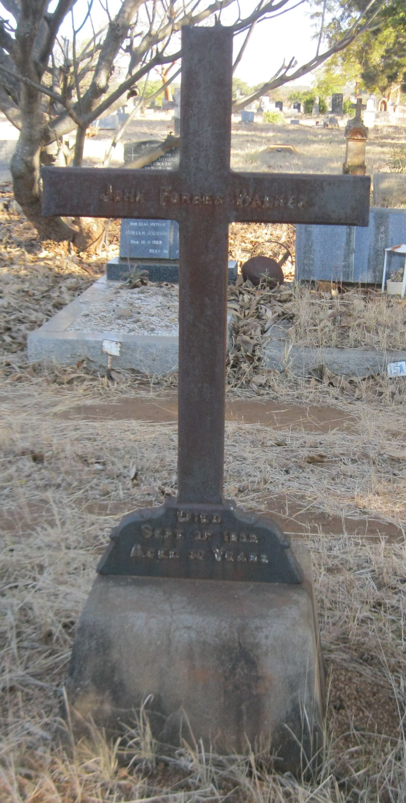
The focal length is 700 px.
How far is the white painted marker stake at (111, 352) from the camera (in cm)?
562.5
